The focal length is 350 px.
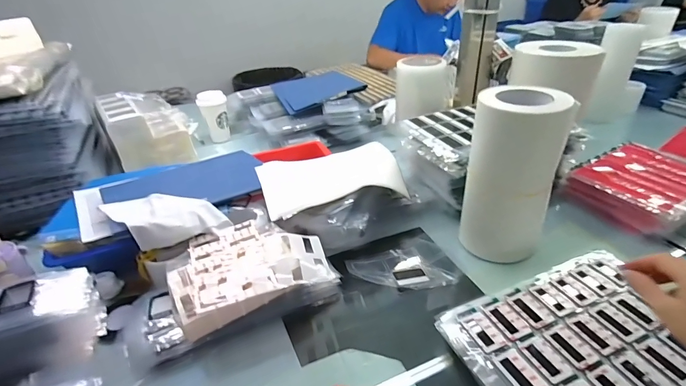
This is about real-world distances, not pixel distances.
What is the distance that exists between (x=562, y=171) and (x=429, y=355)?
519mm

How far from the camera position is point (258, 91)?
3.959ft

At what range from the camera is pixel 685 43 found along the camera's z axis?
117.8 cm

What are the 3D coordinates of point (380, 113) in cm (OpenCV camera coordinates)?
(12.1, -25.3, 112.9)

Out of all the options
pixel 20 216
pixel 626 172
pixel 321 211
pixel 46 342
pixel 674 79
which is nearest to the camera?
pixel 46 342

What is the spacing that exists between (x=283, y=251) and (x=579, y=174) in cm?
62.6

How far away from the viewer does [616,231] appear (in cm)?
67.2

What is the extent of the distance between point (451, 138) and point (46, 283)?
2.261 feet

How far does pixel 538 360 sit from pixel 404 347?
0.613 feet

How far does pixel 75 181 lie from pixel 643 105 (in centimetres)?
169.9

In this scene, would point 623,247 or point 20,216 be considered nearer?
point 623,247

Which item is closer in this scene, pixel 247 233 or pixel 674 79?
pixel 247 233

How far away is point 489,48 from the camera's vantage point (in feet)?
3.15

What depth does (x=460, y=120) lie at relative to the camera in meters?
0.77

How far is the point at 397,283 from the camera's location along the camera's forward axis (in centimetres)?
59.1

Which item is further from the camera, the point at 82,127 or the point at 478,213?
the point at 82,127

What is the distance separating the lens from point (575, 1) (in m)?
2.12

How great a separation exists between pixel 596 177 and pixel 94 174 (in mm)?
1138

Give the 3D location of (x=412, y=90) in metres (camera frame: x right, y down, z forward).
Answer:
(0.176, -0.258, 0.892)

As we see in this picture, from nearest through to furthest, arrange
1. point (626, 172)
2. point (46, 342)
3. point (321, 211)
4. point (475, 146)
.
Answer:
point (46, 342), point (475, 146), point (321, 211), point (626, 172)

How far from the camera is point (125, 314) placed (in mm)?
551

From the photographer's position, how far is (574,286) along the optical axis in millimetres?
515

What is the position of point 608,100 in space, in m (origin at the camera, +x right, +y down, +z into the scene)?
(0.820, -0.287, 1.093)
